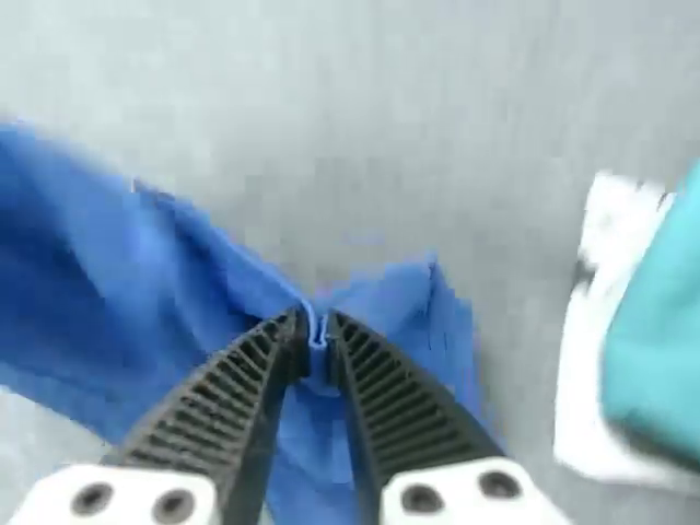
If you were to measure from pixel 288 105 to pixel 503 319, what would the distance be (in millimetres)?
186

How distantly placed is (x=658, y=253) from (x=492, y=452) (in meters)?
0.214

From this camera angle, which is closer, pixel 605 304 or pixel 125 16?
pixel 605 304

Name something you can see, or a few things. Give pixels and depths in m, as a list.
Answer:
- white garment [596,329]: 0.263 m

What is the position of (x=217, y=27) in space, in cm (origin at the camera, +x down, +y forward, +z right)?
(-15.1, 32.9, -8.4)

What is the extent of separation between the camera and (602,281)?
26.6cm

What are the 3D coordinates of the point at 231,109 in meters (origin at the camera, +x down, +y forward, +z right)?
(-0.095, 0.320, -0.072)

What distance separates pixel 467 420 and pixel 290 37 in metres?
0.292

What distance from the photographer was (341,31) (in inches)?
12.53

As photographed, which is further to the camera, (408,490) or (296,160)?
(296,160)

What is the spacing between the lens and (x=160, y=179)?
0.319 metres

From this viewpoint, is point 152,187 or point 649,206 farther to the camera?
point 152,187

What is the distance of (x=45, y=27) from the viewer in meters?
0.345

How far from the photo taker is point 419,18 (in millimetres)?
313

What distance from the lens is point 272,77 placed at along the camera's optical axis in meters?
0.320

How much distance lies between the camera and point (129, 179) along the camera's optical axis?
0.321 meters

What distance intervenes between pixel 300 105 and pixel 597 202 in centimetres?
18.5

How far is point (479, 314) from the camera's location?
11.26 inches
